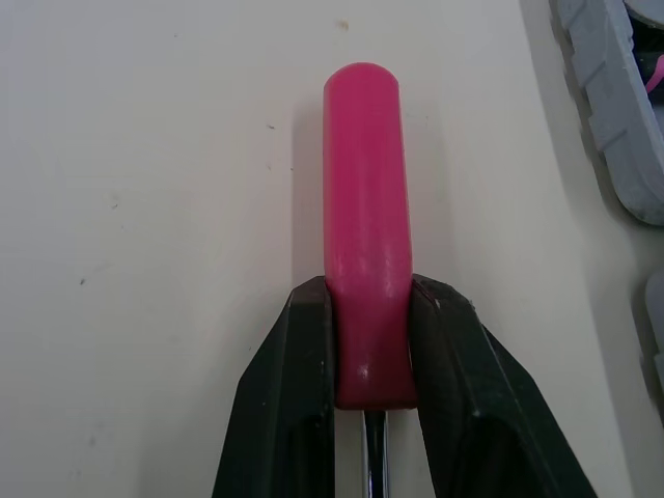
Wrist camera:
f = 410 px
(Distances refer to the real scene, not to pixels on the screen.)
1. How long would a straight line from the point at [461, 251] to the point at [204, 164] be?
Somewhere around 7.2 centimeters.
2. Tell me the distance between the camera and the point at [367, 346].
Approximately 8.2 centimeters.
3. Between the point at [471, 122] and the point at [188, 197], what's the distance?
About 8.6 centimeters apart.
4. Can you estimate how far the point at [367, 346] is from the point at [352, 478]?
About 3.1 centimeters, straight-line.
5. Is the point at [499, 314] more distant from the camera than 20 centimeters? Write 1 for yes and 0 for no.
0
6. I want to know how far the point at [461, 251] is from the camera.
Depth: 11.0 centimeters.
